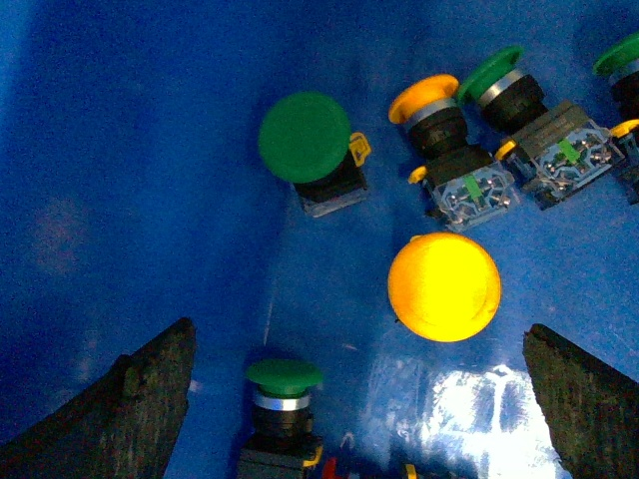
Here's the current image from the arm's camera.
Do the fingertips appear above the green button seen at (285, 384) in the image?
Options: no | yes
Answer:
yes
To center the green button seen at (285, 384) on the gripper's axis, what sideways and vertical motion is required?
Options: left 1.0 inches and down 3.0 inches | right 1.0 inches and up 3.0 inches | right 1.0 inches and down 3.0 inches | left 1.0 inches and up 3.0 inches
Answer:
left 1.0 inches and down 3.0 inches
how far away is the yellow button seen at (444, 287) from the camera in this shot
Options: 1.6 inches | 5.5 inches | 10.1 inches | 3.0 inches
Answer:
5.5 inches
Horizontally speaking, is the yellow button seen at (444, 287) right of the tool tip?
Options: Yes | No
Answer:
Yes
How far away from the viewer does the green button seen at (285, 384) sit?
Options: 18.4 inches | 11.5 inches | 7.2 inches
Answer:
7.2 inches
